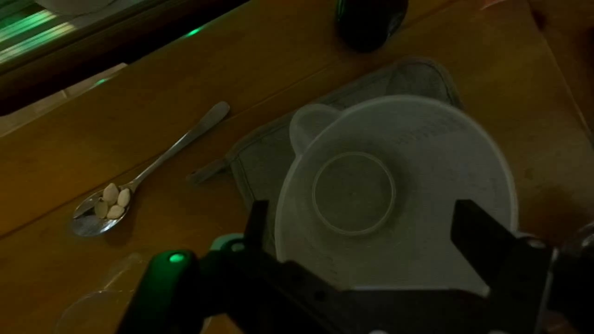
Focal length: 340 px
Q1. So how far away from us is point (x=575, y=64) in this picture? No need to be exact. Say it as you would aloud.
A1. Twelve inches.

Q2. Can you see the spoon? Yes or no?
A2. Yes.

